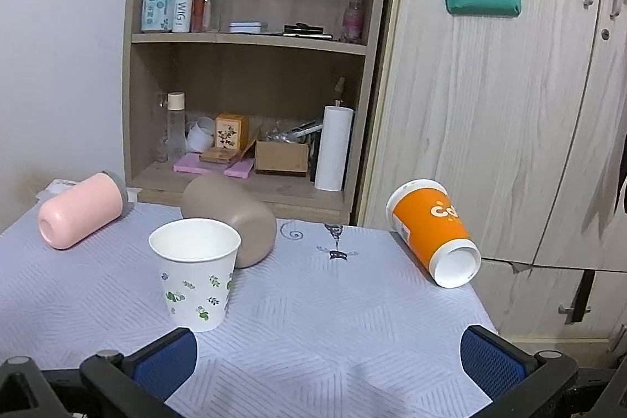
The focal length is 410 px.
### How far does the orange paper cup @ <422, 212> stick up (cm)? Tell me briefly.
I'd say 7 centimetres.

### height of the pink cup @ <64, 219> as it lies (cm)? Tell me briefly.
Its top is 6 centimetres up.

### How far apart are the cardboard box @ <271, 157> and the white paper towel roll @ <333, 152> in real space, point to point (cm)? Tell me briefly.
Best guess: 14 centimetres.

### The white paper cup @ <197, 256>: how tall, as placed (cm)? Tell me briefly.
It's 7 centimetres tall.

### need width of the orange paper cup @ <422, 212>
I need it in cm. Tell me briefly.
That'd be about 7 centimetres.

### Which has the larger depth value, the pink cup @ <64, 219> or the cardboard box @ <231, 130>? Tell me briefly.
My answer is the cardboard box.

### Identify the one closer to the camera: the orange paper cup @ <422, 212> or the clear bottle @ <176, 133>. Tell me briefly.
It looks like the orange paper cup is nearer.

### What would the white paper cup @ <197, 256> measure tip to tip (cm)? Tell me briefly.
Roughly 9 centimetres at its longest.

